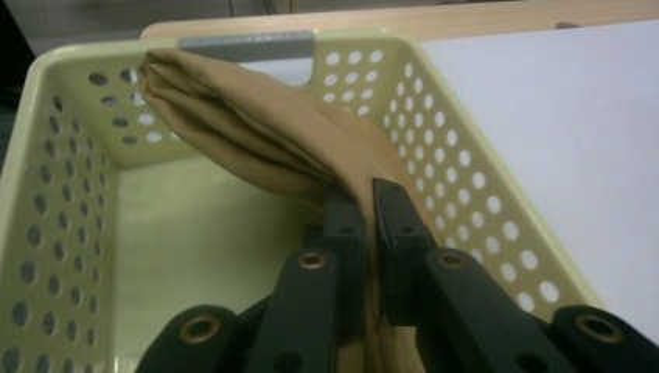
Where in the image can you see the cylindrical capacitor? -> No cylindrical capacitor in view, so I can't say.
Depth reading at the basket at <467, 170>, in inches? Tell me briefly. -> Estimated at 7.2 in.
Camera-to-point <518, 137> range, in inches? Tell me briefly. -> About 11.9 in.
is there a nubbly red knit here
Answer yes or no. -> No
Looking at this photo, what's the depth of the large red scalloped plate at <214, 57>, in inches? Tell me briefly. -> I don't see any large red scalloped plate in this image.
